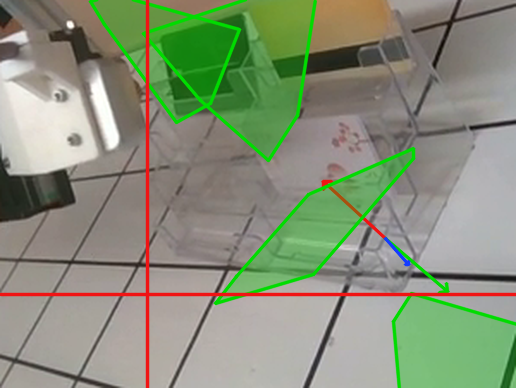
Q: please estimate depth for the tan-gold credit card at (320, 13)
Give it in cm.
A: Approximately 36.6 centimeters.
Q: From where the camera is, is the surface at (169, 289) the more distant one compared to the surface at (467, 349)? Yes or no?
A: yes
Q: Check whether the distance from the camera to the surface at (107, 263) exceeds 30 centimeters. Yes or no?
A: yes
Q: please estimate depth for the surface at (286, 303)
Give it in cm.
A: Its depth is about 40.5 centimeters.
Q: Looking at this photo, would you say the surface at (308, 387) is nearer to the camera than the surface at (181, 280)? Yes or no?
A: yes
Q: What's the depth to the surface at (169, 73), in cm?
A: It's 46.5 centimeters away.
